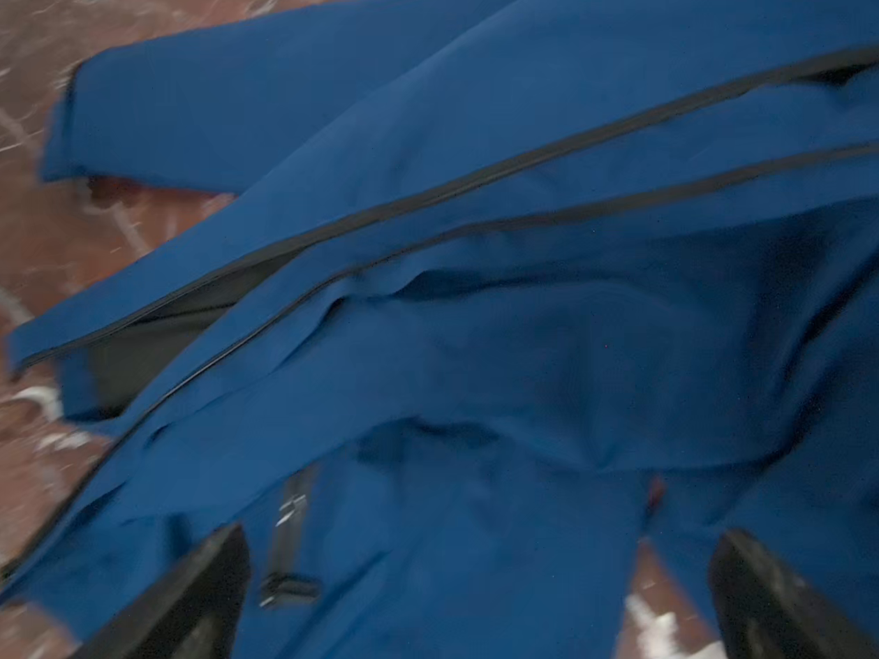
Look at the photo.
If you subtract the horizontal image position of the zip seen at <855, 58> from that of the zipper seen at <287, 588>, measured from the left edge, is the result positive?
No
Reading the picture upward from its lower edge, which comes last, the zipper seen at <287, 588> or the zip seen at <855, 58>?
The zip
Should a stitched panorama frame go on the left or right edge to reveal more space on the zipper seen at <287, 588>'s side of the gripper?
Left
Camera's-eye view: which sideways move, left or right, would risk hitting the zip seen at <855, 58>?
Right
